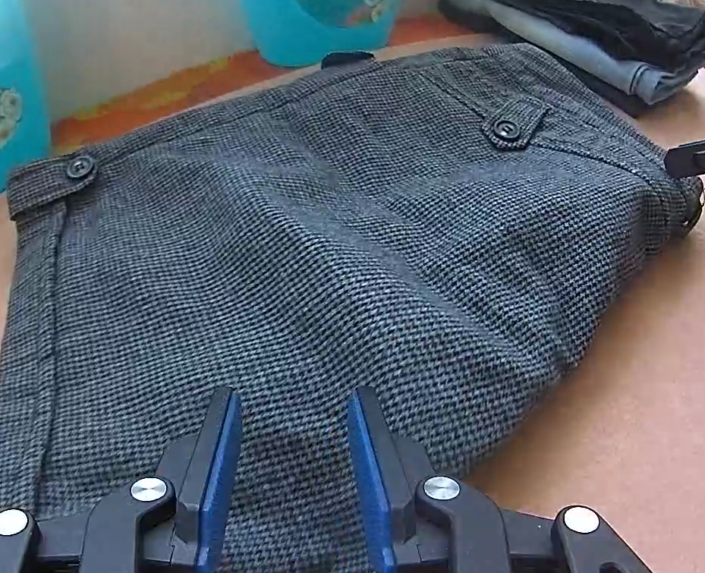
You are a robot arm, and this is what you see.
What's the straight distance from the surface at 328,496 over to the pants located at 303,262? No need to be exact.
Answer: I get 9 cm.
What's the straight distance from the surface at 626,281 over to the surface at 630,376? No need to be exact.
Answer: I get 5 cm.
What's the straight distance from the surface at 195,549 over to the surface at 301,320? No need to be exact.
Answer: I get 11 cm.
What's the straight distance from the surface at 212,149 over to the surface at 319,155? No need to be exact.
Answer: I get 6 cm.
